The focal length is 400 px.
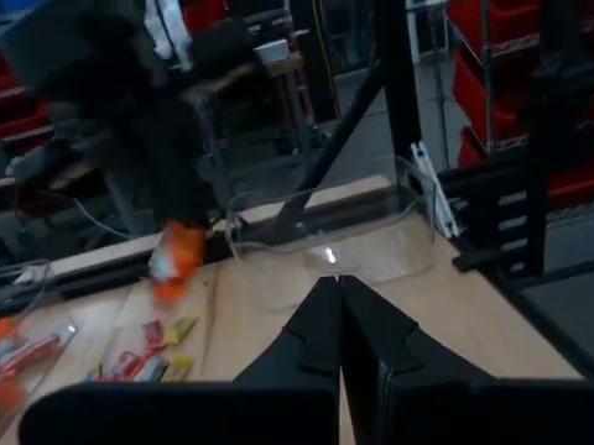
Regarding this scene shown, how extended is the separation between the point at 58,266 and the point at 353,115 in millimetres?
624

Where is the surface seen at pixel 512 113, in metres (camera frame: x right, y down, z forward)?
(0.773, -0.392, 1.431)

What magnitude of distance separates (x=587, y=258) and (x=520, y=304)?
5.194 feet

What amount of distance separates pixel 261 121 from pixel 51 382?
309.2cm

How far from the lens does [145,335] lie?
1.673 feet

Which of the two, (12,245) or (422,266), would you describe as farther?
(12,245)

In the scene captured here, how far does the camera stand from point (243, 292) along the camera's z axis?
21.60 inches

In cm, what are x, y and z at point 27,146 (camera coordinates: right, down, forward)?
(-194.2, -54.9, 285.7)

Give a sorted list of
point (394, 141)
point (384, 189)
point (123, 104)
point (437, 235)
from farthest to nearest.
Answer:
point (384, 189), point (394, 141), point (437, 235), point (123, 104)

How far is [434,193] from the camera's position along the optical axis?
574mm

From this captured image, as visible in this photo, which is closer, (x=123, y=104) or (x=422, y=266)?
(x=123, y=104)

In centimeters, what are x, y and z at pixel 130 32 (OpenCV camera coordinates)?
(-10.1, -11.6, 24.2)

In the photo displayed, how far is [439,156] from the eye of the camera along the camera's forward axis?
1.89 m

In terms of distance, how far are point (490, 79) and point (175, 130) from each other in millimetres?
1429

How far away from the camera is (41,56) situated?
20.5cm

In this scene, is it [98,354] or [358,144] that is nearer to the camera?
[98,354]

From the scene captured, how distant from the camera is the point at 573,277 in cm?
157.4

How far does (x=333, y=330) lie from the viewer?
73 millimetres

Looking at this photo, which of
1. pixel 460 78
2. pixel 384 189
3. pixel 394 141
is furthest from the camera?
pixel 460 78

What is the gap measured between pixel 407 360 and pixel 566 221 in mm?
2164

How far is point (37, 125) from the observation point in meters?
2.89

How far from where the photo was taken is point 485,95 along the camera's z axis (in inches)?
56.16

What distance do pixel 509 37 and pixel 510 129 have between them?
306 mm
